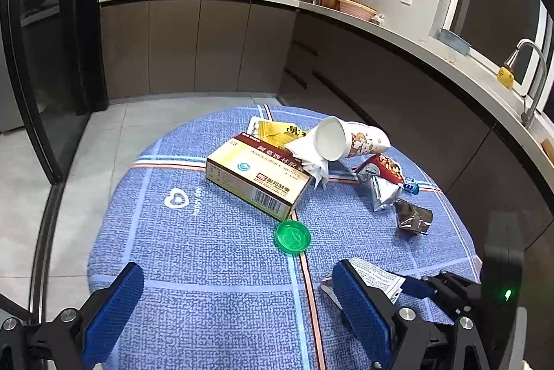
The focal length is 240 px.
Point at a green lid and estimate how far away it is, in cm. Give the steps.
Pixel: (292, 236)
Opposite edges: (273, 232), (311, 242)
Size in pixels = sqrt((311 - 273)^2 + (242 - 232)^2) = 39 px
Actual size: about 4.0 cm
Distance = focal length * actual size / size in pixels = 240 * 4.0 / 39 = 24.6 cm
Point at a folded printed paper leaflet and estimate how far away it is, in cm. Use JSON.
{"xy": [376, 278], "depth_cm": 18.2}
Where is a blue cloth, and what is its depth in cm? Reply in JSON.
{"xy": [207, 329], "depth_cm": 16.8}
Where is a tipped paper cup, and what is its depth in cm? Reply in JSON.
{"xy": [348, 138], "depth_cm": 24.1}
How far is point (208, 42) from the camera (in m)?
1.26
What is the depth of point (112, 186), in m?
0.95
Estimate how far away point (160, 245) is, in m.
0.21
